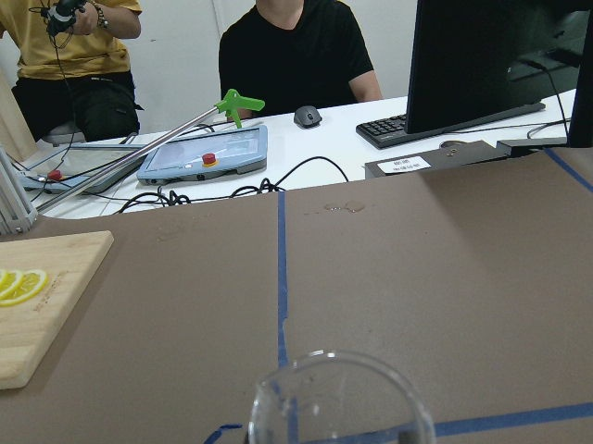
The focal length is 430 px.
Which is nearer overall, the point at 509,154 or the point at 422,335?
the point at 422,335

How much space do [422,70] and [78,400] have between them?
0.582 m

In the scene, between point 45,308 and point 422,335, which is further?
point 45,308

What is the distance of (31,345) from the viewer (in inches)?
16.09

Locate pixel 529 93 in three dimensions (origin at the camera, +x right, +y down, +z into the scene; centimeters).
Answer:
(39.3, -21.5, 72.4)

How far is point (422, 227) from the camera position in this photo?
0.522 metres

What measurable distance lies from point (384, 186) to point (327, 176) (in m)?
0.286

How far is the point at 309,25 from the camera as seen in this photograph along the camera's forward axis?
131.5cm

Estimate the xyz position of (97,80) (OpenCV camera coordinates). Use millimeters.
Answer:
(-706, -495, 1512)

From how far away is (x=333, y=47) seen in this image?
52.11 inches

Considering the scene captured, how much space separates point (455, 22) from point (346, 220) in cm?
31.8

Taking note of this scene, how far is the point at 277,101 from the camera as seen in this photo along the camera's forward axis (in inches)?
54.79

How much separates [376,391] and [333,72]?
1.190 meters

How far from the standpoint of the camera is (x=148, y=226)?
0.608 meters

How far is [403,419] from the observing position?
0.311 meters

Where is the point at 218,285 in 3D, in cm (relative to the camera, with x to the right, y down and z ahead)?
(-8.9, 7.3, 47.9)

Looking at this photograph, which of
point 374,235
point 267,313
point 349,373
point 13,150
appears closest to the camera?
point 349,373

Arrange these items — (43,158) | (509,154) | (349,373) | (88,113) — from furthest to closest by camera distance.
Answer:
(88,113)
(43,158)
(509,154)
(349,373)

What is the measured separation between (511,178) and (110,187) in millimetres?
829

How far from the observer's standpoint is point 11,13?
147.1cm

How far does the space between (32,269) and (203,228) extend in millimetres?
208

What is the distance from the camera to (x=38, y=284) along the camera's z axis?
485 millimetres

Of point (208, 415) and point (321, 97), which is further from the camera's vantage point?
point (321, 97)
